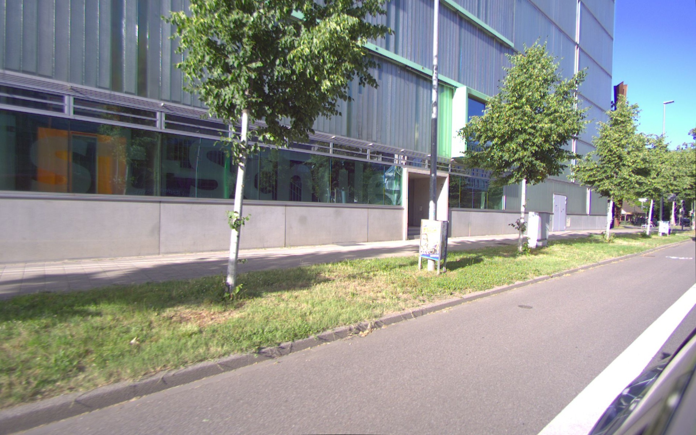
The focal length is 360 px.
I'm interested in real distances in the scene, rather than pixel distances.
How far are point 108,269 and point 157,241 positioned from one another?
2.26 metres

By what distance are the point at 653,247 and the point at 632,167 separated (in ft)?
12.2

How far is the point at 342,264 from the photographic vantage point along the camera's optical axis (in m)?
8.59

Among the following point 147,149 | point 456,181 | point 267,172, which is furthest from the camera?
point 267,172

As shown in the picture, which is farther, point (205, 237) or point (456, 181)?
point (456, 181)

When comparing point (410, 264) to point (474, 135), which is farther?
point (474, 135)

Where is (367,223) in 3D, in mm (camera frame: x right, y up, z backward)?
(923, -394, -14074)

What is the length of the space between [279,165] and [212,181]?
53487mm

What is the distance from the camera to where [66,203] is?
8.06 m

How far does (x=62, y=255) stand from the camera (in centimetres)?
804

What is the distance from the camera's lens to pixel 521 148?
37.3ft

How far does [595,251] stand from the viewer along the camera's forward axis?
43.4ft

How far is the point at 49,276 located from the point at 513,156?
1209 cm

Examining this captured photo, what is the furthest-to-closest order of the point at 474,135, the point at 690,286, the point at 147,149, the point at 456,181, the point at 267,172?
the point at 267,172
the point at 456,181
the point at 147,149
the point at 474,135
the point at 690,286

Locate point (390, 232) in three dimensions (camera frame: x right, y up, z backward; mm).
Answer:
(1974, -766, -14995)

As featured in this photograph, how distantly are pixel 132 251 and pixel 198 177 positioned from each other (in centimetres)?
247

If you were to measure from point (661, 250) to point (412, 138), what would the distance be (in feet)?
39.7

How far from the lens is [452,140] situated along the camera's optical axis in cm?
1772

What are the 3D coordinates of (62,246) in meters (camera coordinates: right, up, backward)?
(-6.27, -0.72, -8.04)

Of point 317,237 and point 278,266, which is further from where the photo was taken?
point 317,237

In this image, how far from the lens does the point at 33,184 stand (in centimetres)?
772

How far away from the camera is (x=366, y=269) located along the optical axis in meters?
8.23

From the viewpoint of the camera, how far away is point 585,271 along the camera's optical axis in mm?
9647
